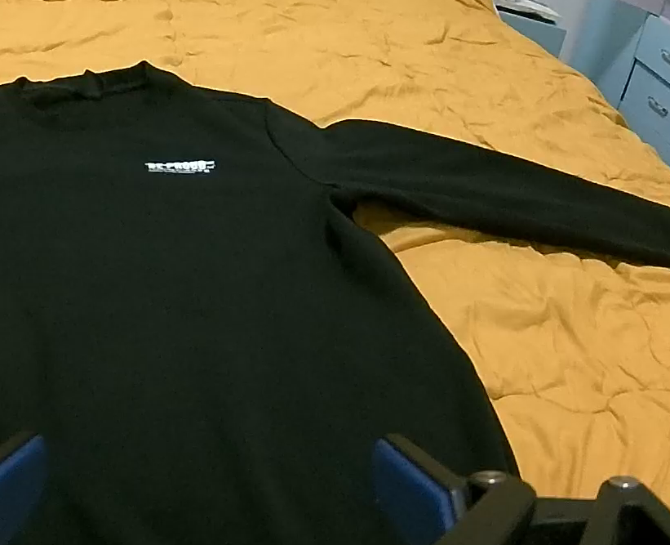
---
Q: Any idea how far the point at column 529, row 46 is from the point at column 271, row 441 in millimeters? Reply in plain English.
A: The distance of the point at column 529, row 46 from the point at column 271, row 441 is about 1151 mm.
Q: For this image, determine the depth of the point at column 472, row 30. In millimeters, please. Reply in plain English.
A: The point at column 472, row 30 has a depth from the camera of 1204 mm.
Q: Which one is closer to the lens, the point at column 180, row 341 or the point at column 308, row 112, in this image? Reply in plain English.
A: Of the point at column 180, row 341 and the point at column 308, row 112, the one in front from the camera's view is the point at column 180, row 341.
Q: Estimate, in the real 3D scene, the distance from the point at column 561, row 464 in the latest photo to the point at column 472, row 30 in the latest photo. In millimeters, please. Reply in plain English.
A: The distance from the point at column 561, row 464 in the latest photo to the point at column 472, row 30 in the latest photo is 1057 mm.
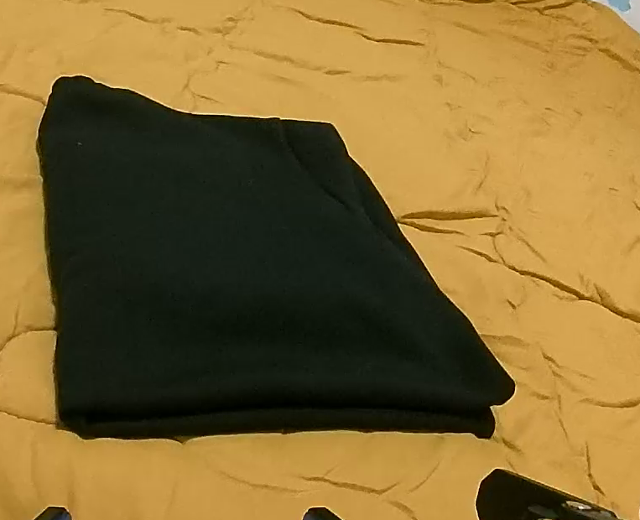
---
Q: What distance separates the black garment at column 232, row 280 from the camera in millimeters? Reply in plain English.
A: Looking through the camera, the black garment at column 232, row 280 is about 356 mm away.
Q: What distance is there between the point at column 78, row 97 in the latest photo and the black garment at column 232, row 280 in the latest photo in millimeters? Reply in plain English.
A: Straight-line distance, the point at column 78, row 97 in the latest photo to the black garment at column 232, row 280 in the latest photo: 256 mm.
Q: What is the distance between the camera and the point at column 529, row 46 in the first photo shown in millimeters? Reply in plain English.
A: Seen from the camera, the point at column 529, row 46 in the first photo shown lies at a depth of 1220 mm.
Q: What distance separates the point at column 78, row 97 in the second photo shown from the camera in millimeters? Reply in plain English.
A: The image puts the point at column 78, row 97 in the second photo shown at a depth of 495 mm.
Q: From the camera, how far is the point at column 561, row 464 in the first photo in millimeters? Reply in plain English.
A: The point at column 561, row 464 in the first photo sits 364 mm from the camera.
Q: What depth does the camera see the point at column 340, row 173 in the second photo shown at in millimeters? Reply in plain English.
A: The estimated depth of the point at column 340, row 173 in the second photo shown from the camera is 510 mm.
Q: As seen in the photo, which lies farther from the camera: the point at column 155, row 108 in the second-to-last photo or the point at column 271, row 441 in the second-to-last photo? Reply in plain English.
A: Between the point at column 155, row 108 in the second-to-last photo and the point at column 271, row 441 in the second-to-last photo, the greater distance from the camera belongs to the point at column 155, row 108 in the second-to-last photo.
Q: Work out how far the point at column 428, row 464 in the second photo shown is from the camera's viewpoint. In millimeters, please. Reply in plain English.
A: The depth at the point at column 428, row 464 in the second photo shown is 319 mm.
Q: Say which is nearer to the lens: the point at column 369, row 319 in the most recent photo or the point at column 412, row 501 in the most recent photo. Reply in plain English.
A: Between the point at column 369, row 319 in the most recent photo and the point at column 412, row 501 in the most recent photo, the one more in the foreground is the point at column 412, row 501 in the most recent photo.
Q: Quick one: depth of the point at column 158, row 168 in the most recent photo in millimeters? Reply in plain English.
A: Seen from the camera, the point at column 158, row 168 in the most recent photo lies at a depth of 446 mm.
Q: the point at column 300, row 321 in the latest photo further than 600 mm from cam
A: no
